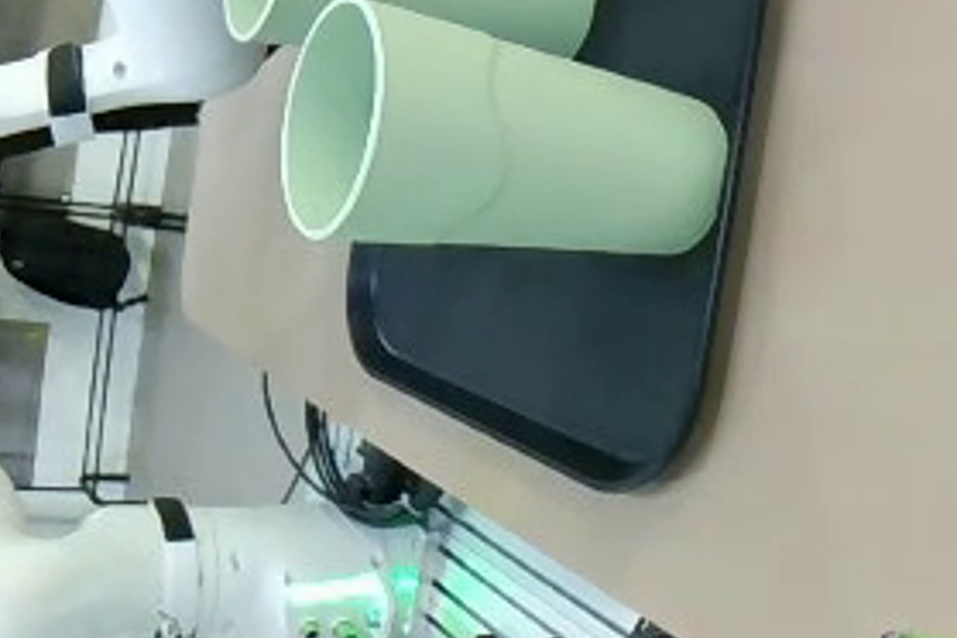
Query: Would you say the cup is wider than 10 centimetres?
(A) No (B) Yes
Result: (A) No
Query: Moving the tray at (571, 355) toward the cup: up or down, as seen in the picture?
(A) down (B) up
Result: (B) up
